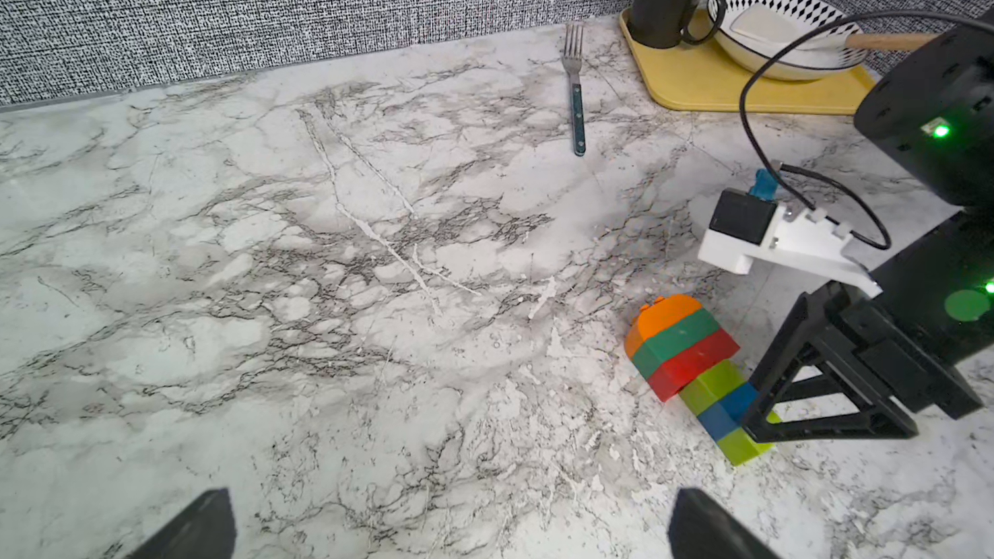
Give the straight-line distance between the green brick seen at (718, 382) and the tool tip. 29.3 cm
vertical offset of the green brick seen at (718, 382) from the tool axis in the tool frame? down: 12.8 cm
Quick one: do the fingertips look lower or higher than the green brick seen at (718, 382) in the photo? lower
